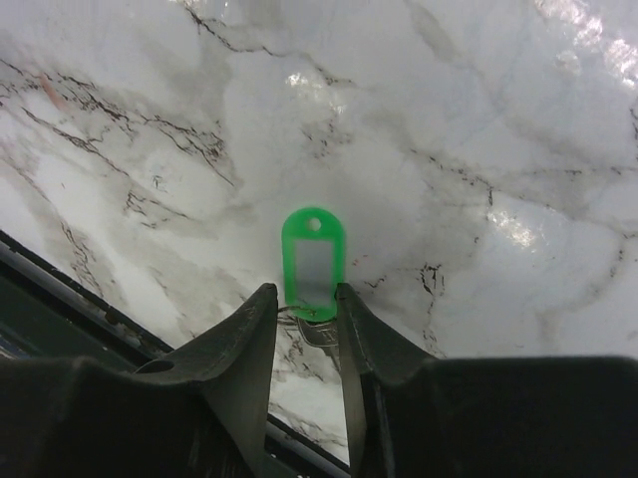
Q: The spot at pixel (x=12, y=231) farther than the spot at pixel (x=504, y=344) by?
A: 4.7 cm.
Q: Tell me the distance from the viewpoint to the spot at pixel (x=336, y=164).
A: 12.7 cm.
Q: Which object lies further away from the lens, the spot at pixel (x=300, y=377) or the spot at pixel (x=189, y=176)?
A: The spot at pixel (x=300, y=377).
